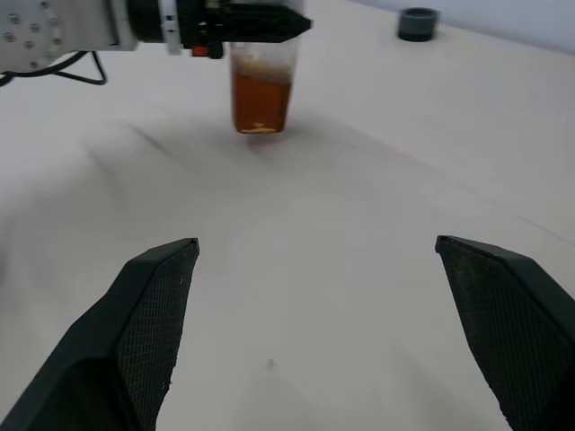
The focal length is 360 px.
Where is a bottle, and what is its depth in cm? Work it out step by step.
Position in the image: (262, 66)
Edge pixels: (232, 85), (291, 85)
Size in the image = 291 - 232 = 59 px
Actual size ≈ 5.5 cm
Depth = focal length × actual size / size in the image = 360 × 5.5 / 59 = 33.6 cm
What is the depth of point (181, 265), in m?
0.090
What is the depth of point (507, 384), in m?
0.070
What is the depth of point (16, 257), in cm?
27.8
